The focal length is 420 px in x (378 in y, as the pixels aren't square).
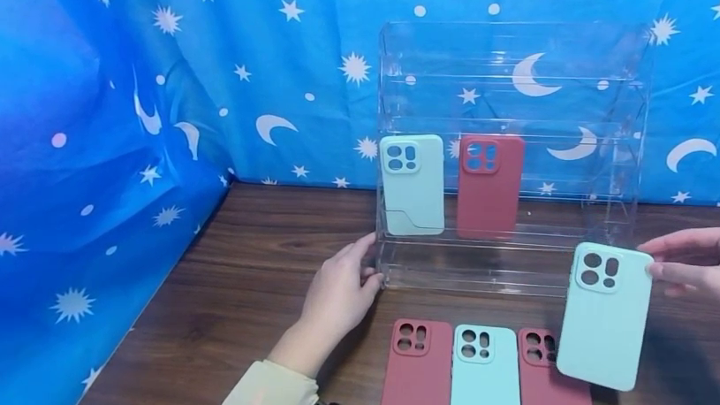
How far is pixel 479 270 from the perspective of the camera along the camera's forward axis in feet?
2.01

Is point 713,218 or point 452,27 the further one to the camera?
point 713,218

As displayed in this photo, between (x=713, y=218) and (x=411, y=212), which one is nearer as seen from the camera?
(x=411, y=212)

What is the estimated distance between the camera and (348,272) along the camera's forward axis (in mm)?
505

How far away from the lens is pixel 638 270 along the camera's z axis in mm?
401

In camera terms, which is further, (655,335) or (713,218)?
(713,218)

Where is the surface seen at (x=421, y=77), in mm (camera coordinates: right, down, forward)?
(85, -193, 568)

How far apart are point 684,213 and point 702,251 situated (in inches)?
14.73

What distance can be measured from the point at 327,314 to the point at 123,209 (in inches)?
10.76

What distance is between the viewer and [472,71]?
0.55 meters

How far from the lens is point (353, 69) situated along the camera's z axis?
57.9cm

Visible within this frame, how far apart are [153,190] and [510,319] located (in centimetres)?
48.2

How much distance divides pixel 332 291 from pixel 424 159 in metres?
0.20

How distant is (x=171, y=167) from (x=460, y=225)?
0.39 meters

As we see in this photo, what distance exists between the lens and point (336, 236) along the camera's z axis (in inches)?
27.42

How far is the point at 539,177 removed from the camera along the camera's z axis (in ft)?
2.16

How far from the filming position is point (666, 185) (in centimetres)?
61.1

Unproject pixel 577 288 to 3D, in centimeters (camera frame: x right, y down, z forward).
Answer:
(22.7, 10.1, 42.9)

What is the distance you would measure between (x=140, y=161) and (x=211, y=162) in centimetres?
23.5

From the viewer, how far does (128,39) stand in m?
0.54

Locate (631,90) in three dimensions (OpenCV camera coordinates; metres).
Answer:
(0.353, -0.160, 0.500)
